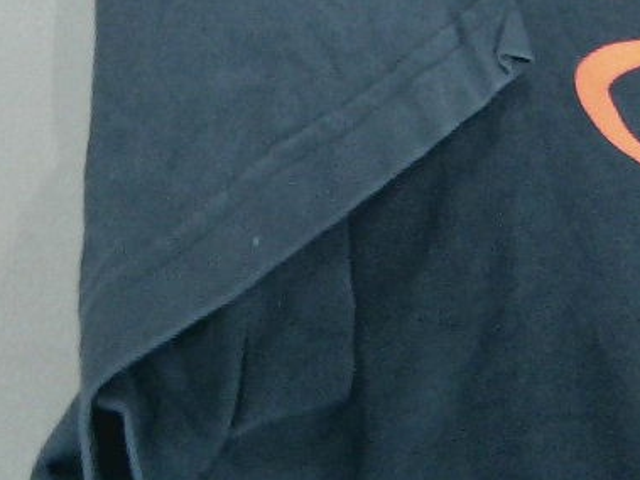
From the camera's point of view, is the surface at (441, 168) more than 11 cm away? yep
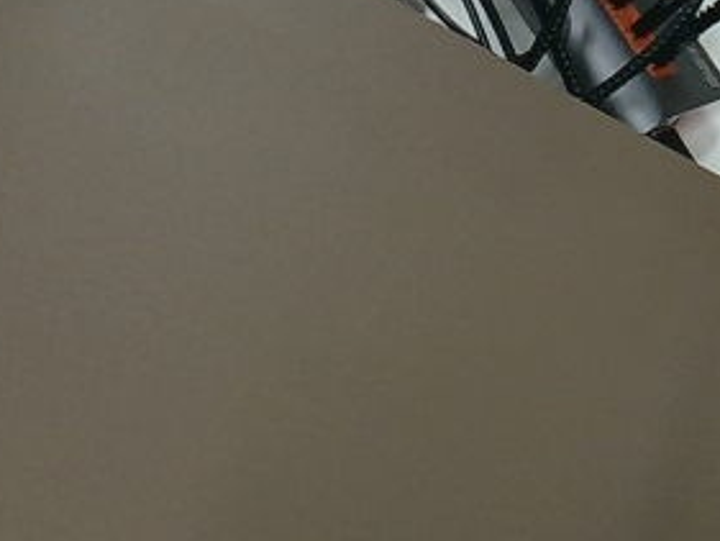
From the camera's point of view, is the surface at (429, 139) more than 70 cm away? nope
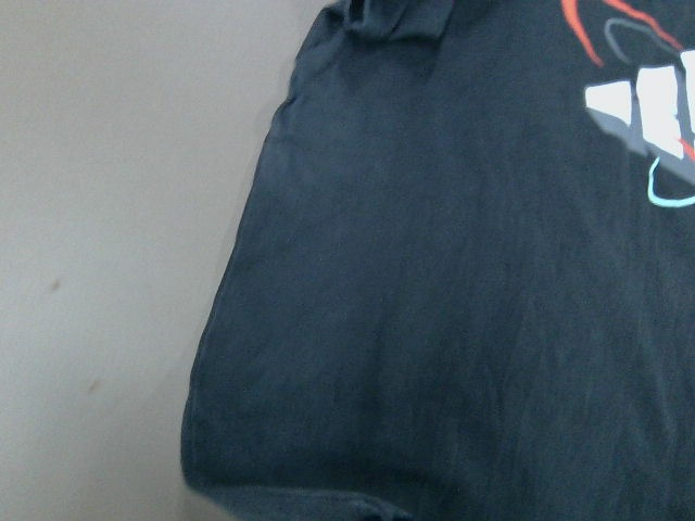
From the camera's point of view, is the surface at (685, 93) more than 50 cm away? nope
